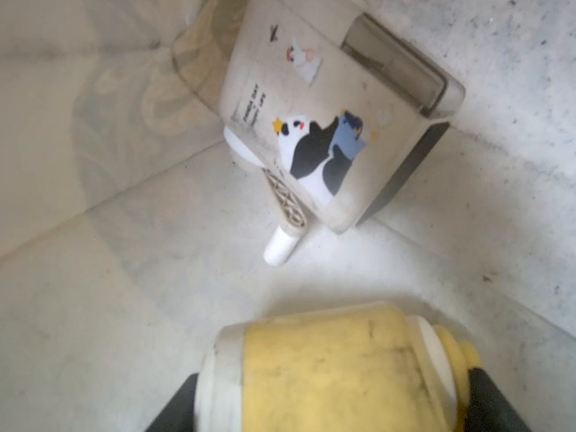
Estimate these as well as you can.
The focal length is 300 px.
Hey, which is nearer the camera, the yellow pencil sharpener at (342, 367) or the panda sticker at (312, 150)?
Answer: yellow pencil sharpener
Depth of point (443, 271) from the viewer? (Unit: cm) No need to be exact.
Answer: 12
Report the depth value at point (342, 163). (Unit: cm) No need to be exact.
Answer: 11
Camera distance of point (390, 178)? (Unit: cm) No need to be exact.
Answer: 10
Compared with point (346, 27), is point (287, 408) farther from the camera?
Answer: no
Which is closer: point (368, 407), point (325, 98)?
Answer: point (368, 407)
